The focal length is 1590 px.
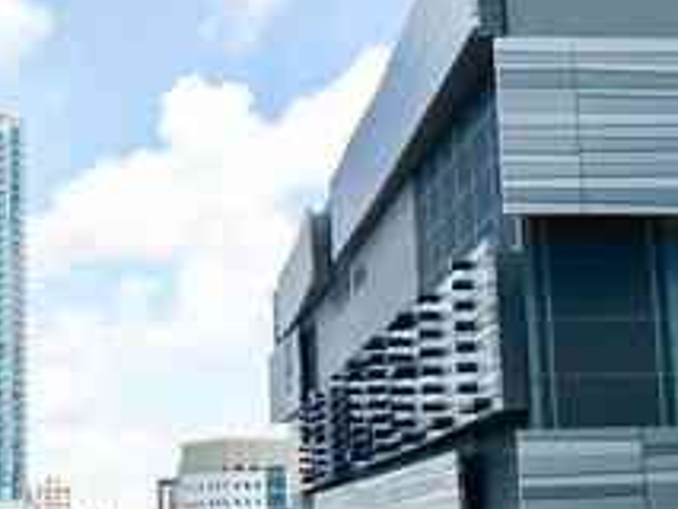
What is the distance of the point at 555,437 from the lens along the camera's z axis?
4125 centimetres

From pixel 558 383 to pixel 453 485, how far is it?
611 cm

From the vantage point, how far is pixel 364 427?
65200 millimetres

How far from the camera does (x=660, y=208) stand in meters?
42.1

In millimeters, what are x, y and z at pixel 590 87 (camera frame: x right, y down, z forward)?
(6305, -4242, 41994)

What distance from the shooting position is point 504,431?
44.4 metres

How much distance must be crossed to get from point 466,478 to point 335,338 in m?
30.2

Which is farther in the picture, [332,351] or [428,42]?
[332,351]

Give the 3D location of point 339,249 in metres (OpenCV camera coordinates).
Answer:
(-0.04, -0.21, 71.25)

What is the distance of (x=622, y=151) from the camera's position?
42.1 metres

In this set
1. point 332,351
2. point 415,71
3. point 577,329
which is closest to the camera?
point 577,329

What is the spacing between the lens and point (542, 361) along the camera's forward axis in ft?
140

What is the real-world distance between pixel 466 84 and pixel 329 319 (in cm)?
3415

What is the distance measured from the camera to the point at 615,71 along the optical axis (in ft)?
139

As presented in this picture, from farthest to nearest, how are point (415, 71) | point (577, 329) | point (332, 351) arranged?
point (332, 351) > point (415, 71) > point (577, 329)

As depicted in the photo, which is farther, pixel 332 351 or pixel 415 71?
pixel 332 351

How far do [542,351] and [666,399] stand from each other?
3390mm

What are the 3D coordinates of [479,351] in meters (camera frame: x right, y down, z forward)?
(3.74, 2.65, 44.24)

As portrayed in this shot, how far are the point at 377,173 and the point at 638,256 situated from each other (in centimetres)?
1694

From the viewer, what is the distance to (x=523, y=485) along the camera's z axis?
41.0 meters

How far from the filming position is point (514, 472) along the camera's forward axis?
42841mm

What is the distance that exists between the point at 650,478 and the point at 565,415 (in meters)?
2.63

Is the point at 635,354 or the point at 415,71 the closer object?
the point at 635,354
